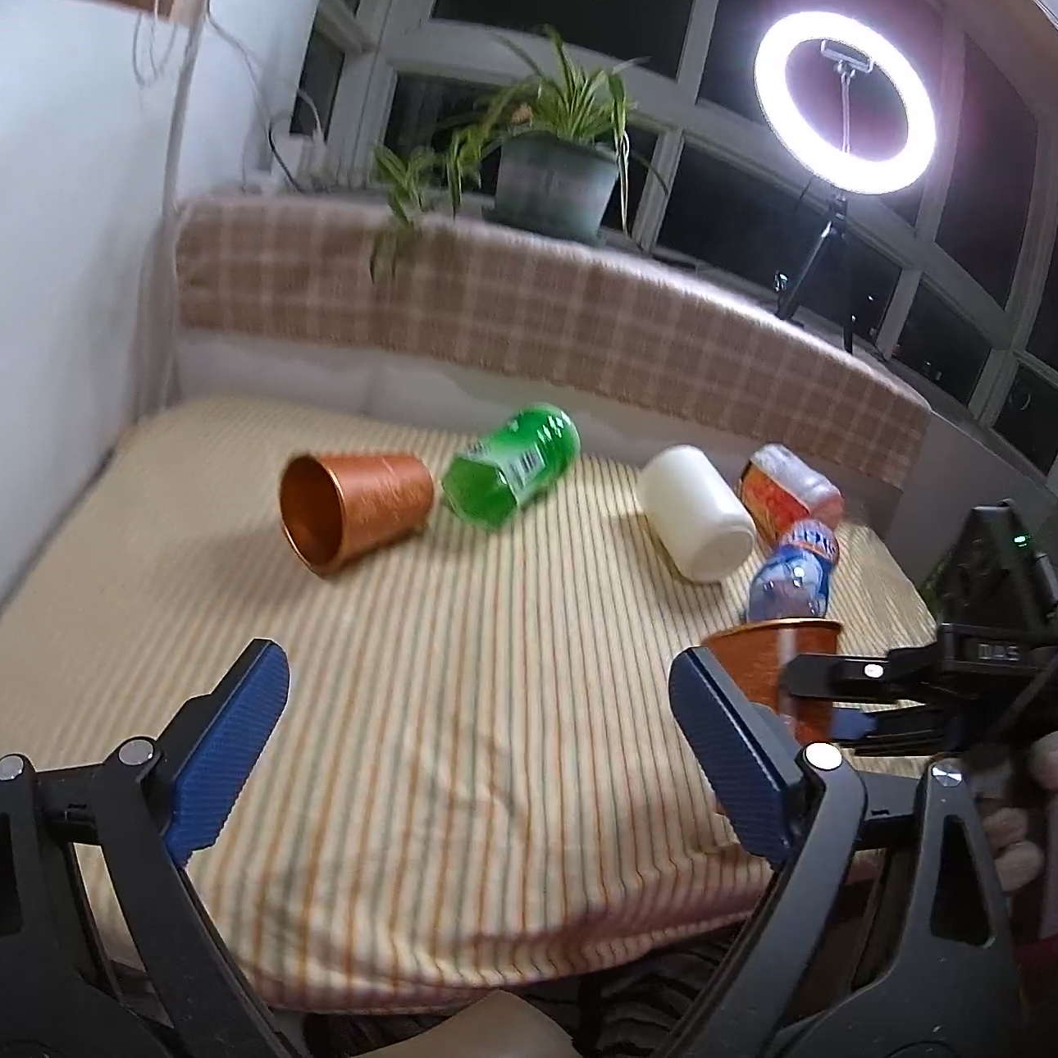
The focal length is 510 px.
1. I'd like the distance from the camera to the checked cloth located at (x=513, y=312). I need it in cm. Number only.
44.0
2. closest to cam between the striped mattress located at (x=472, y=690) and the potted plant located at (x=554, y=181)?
striped mattress
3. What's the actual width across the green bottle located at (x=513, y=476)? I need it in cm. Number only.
6.0
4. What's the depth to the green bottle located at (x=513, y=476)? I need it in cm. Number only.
35.0
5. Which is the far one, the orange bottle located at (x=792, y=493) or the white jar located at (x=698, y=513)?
orange bottle
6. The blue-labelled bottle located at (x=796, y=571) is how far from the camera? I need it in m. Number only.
0.303
